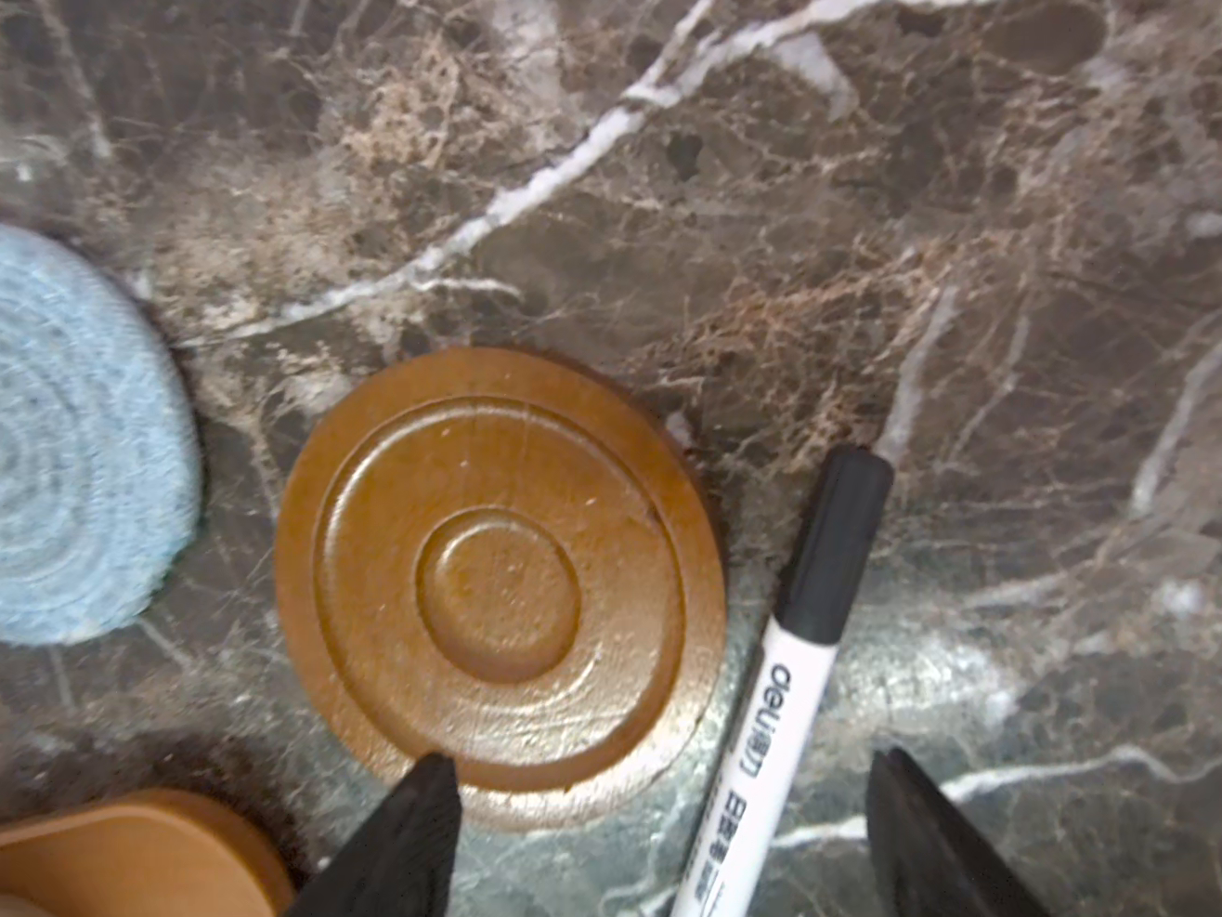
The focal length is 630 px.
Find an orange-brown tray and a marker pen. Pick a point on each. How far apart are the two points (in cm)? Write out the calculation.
Orange-brown tray: pixel (159, 876), depth ≈ 18.1 cm
Marker pen: pixel (766, 744), depth ≈ 13.6 cm
Gap in the image plane ≈ 17.8 cm
Depth gap = 18.1 − 13.6 = 4.5 cm
Total distance = √(gap in the image plane² + depth gap²) = √(17.8² + 4.5²) = 18.4 cm
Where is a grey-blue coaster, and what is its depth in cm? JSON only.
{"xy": [5, 399], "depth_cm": 16.0}
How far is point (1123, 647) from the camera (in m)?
0.136
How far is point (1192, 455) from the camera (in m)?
0.129
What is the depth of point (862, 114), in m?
0.127
